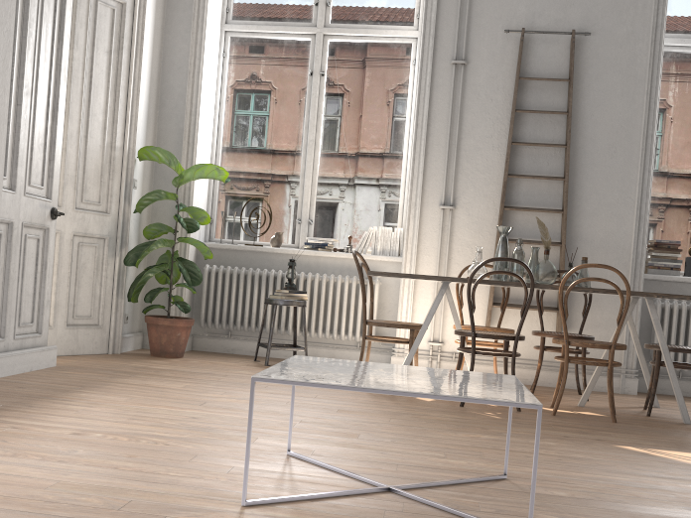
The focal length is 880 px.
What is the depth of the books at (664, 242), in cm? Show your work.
Edge pixels: (648, 242), (681, 242)
Physical size ~ 26.7 cm
Apparent size = 681 - 648 = 33 px
Depth = focal length * physical size / apparent size = 880 * 26.7 / 33 = 712.0 cm
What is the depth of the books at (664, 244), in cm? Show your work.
Edge pixels: (648, 243), (681, 245)
Physical size ~ 26.4 cm
Apparent size = sqrt((681 - 648)**2 + (245 - 243)**2) = 33 px
Depth = focal length * physical size / apparent size = 880 * 26.4 / 33 = 704.0 cm
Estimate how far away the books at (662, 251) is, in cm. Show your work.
Edge pixels: (647, 250), (680, 251)
Physical size ~ 26.6 cm
Apparent size = sqrt((680 - 647)**2 + (251 - 250)**2) = 33 px
Depth = focal length * physical size / apparent size = 880 * 26.6 / 33 = 709.3 cm
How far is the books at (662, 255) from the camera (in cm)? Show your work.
Edge pixels: (647, 255), (681, 255)
Physical size ~ 27.2 cm
Apparent size = 681 - 647 = 34 px
Depth = focal length * physical size / apparent size = 880 * 27.2 / 34 = 704.0 cm
